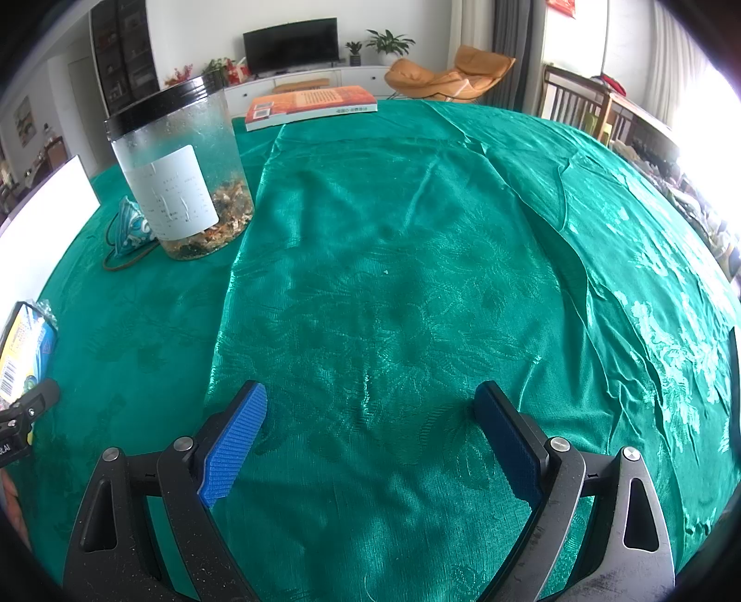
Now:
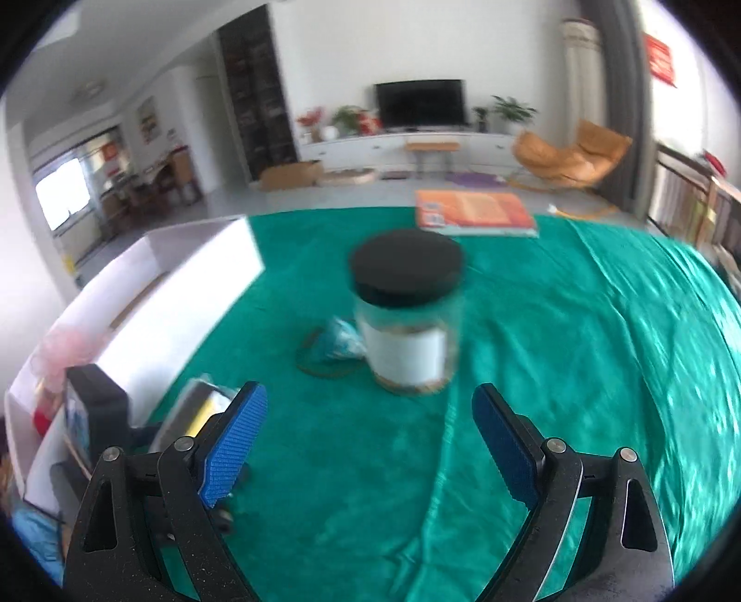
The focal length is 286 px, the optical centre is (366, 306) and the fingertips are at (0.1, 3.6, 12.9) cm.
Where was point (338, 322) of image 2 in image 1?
[129, 203]
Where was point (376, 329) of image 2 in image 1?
[130, 169]
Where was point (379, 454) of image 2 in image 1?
[158, 329]
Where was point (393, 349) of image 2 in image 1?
[149, 188]
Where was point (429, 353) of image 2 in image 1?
[182, 177]
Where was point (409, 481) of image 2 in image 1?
[185, 353]
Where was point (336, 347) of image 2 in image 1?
[130, 230]
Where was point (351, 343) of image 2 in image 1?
[141, 222]
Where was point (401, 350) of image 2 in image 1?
[155, 185]
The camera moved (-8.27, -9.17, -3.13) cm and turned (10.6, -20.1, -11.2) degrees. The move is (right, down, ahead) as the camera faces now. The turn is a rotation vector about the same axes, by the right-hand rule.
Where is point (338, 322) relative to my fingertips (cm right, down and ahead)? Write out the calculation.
Same point in image 1: (129, 203)
Lens distortion: too large to triangulate
Depth by eye ~ 26.7 cm
Right of the camera = (x - centre x) * depth / focal length = (338 - 366) * 26.7 / 286 = -2.6 cm
Down from the camera = (y - centre y) * depth / focal length = (322 - 306) * 26.7 / 286 = 1.5 cm
Offset = (right, down, depth) - fingertips = (-2.6, 1.5, 26.7) - (0.1, 3.6, 12.9) = (-2.7, -2.1, 13.8) cm
If I closed now, would that point be between the fingertips? no
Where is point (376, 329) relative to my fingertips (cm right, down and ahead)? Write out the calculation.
Same point in image 1: (130, 169)
Lens distortion: too large to triangulate
Depth by eye ~ 19.4 cm
Right of the camera = (x - centre x) * depth / focal length = (376 - 366) * 19.4 / 286 = 0.7 cm
Down from the camera = (y - centre y) * depth / focal length = (329 - 306) * 19.4 / 286 = 1.6 cm
Offset = (right, down, depth) - fingertips = (0.7, 1.6, 19.4) - (0.1, 3.6, 12.9) = (0.6, -2.0, 6.5) cm
If I closed now, would that point be between the fingertips? no
